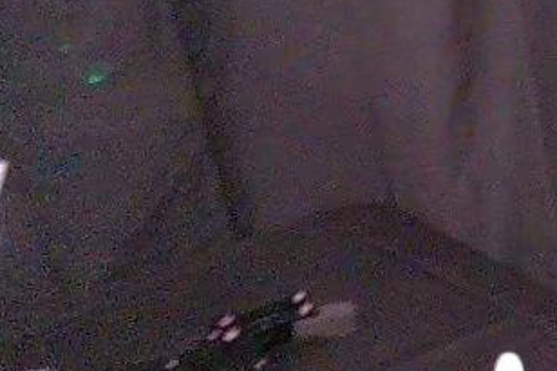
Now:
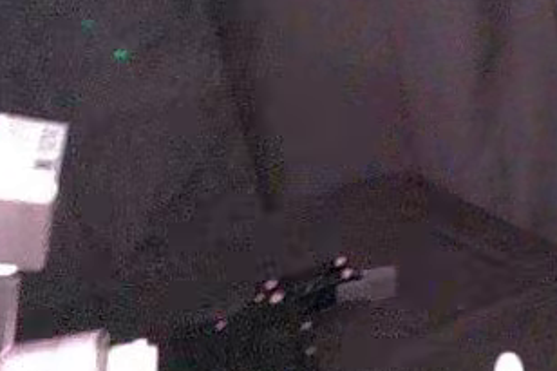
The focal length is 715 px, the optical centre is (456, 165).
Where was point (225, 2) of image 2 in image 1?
[195, 29]
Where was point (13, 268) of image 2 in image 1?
out of view
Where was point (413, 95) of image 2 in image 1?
[385, 122]
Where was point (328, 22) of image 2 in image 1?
[299, 50]
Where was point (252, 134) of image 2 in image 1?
[221, 162]
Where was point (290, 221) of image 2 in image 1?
[259, 250]
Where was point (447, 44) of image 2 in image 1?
[420, 72]
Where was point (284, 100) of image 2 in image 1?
[255, 127]
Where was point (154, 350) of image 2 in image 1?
out of view
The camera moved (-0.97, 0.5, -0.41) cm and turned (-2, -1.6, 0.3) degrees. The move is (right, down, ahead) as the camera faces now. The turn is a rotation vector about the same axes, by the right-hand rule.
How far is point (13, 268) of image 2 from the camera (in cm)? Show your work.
Same point in image 1: out of view, so can't triangulate
Depth by eye ≈ 25.8 cm
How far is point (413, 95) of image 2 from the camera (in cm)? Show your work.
Same point in image 1: (385, 122)
Lens distortion: small
Without the rotation = (385, 122) rotated by (2, 1.6, -0.3) degrees = (405, 97)
Parallax in x = 405 - 413 = -8 px, too small to triangulate
Depth by eye ≈ 87.2 cm
